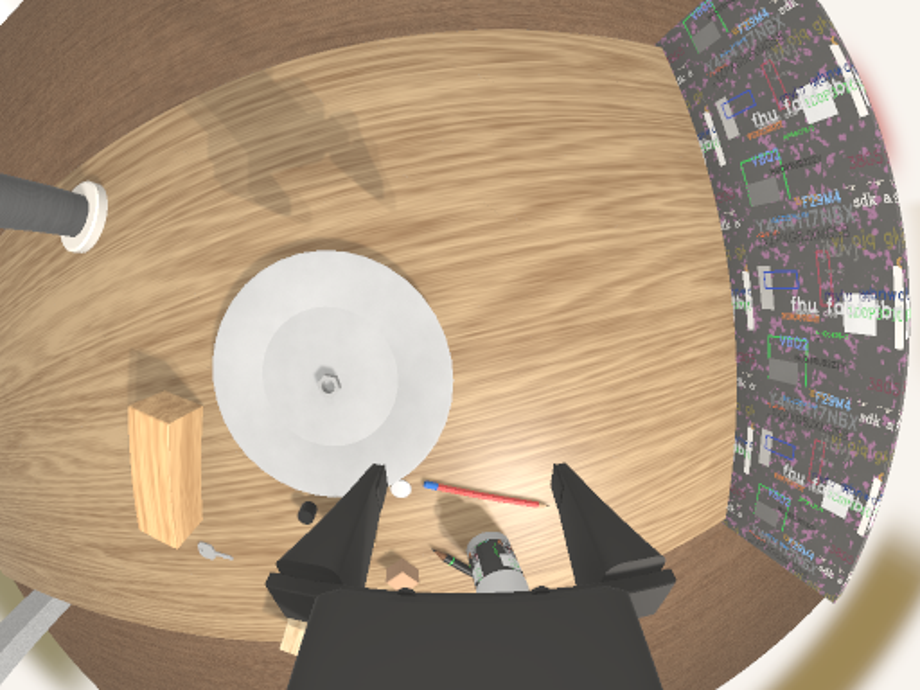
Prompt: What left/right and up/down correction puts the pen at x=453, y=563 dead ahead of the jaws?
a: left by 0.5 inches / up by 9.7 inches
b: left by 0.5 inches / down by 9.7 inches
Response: b

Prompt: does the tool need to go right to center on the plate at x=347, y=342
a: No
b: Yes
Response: a

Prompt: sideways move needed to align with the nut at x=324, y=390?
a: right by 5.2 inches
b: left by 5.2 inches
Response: b

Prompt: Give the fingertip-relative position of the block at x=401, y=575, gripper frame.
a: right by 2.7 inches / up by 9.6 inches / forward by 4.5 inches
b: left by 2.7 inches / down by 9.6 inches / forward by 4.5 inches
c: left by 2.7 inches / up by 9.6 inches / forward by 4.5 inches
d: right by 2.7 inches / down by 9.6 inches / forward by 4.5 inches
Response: b

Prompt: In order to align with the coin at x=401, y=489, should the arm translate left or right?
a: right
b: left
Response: b

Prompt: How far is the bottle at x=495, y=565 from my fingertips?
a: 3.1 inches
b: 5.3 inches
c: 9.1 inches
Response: c

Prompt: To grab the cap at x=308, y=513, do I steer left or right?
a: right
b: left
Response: b

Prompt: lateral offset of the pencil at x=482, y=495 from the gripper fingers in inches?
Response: Right by 0.7 inches

